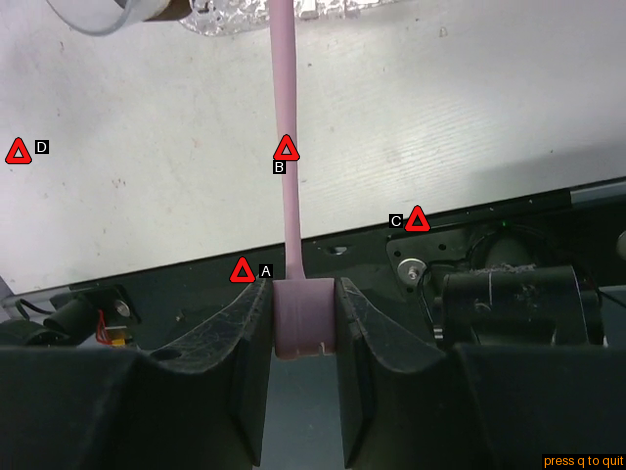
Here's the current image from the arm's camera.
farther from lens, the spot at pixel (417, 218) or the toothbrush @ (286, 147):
The spot at pixel (417, 218)
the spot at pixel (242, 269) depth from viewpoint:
44.8 centimeters
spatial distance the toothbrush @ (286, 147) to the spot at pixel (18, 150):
53.2 centimeters
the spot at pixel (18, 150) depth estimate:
50.9 centimeters
